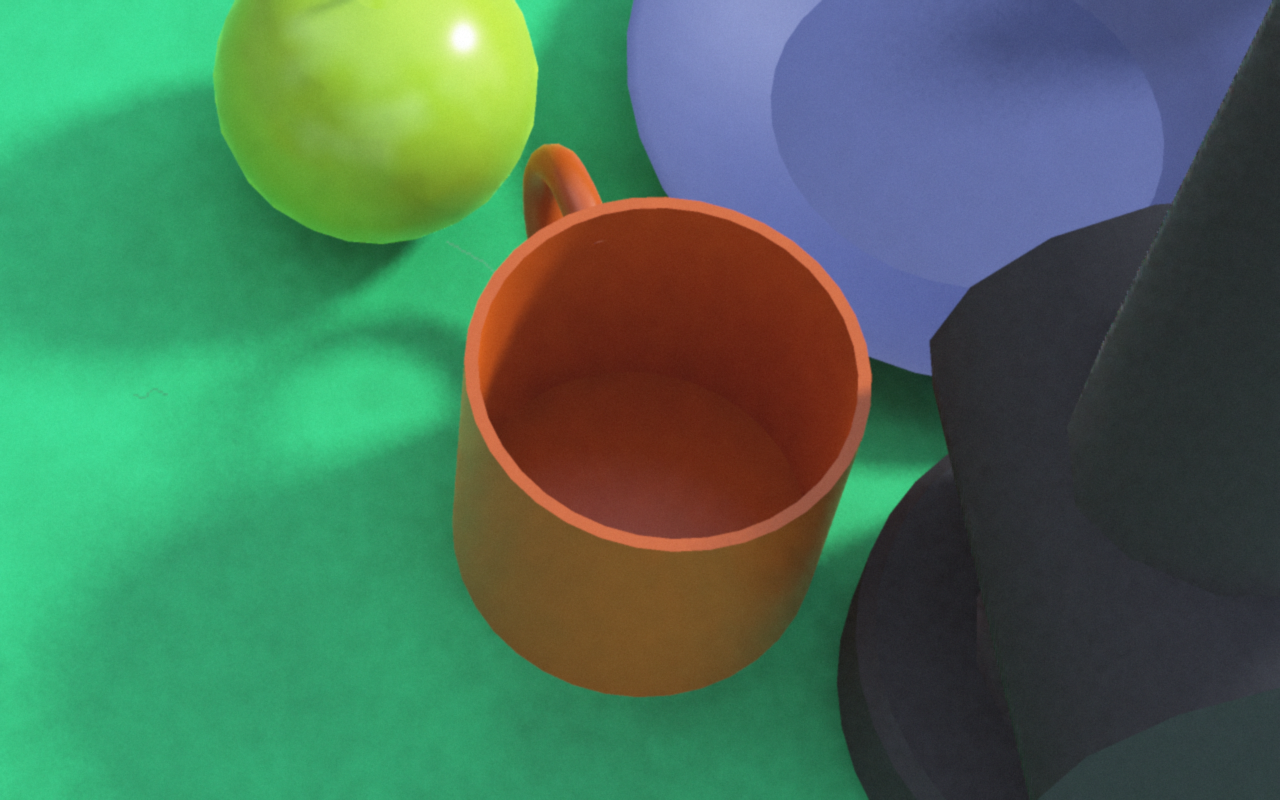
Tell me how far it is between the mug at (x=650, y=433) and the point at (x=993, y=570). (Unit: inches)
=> ~5.4 in
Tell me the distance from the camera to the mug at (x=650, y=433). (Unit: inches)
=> ~25.9 in
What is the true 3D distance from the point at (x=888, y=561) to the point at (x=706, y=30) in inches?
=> ~6.9 in
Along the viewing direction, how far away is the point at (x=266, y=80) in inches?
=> ~24.7 in
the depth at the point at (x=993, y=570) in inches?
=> ~21.4 in
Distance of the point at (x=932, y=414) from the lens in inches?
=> ~26.5 in
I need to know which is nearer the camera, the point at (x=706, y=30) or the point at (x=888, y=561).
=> The point at (x=888, y=561)
